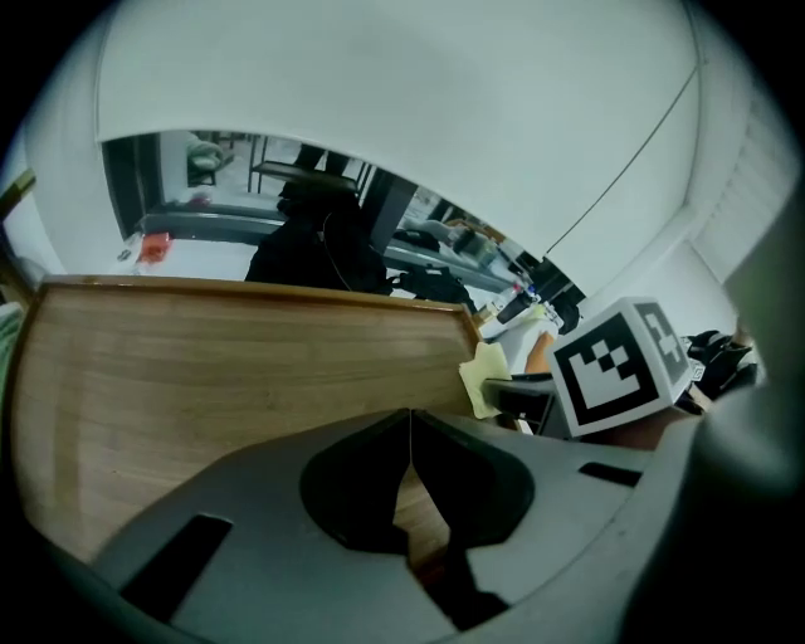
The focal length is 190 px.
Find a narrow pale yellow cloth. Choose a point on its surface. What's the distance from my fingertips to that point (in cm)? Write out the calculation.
Where the fingertips would meet: at (419, 408), depth ≈ 11.0 cm
Narrow pale yellow cloth: at (487, 362), depth ≈ 22.2 cm
Ahead = object depth - fingertip depth = 22.2 - 11.0 = 11.2 cm
Right of the fingertips ≈ 9.2 cm
Down from the fingertips ≈ -0.1 cm
Straight-line distance = sqrt(ahead^2 + right^2 + down^2) = sqrt(11.2^2 + 9.2^2 + (-0.1)^2) = 14.5 cm
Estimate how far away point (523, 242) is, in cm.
72.9
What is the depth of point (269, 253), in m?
0.433
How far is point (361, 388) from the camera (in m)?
0.171
